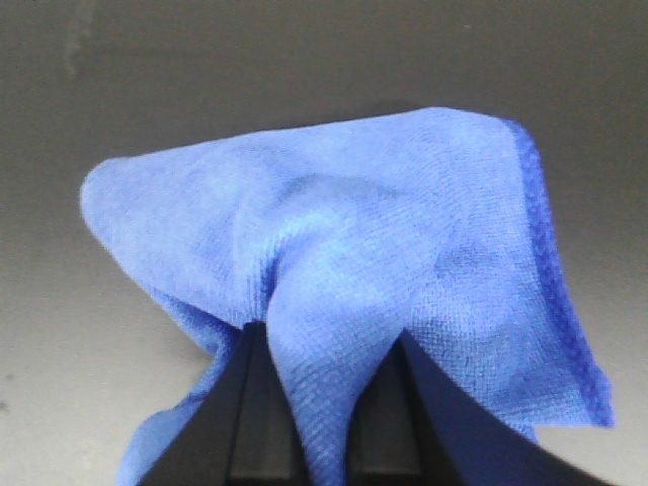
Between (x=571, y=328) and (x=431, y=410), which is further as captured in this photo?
(x=571, y=328)

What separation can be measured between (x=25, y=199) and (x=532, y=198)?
0.17 metres

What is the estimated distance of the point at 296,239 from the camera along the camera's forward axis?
4.46 inches

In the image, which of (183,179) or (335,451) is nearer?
(335,451)

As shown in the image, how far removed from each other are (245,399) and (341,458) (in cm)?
1.8

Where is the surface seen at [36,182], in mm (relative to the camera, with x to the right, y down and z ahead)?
(-96, -14, 170)

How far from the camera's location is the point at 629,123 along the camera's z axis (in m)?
0.18

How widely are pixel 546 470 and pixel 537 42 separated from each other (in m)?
0.16

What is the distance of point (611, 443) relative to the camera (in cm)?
16.5

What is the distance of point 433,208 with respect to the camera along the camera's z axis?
0.14 meters

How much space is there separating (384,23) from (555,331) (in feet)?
0.38

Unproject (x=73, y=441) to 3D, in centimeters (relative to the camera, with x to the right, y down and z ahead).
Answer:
(-8.1, 7.0, 16.4)

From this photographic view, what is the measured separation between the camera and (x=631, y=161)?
0.586ft

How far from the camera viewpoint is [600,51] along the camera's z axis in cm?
18.3

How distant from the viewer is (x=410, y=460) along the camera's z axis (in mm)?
75

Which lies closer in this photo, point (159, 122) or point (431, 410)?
point (431, 410)

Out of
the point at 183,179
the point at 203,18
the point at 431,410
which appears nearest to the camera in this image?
the point at 431,410

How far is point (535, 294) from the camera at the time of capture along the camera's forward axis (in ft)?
0.52

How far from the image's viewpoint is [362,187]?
0.12m

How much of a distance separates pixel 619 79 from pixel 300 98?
0.383 ft

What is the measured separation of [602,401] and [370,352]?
10.6 centimetres

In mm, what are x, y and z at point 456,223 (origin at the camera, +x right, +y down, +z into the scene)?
(40, -1, 153)

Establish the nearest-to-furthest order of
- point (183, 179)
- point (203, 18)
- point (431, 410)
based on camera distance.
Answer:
point (431, 410) < point (183, 179) < point (203, 18)
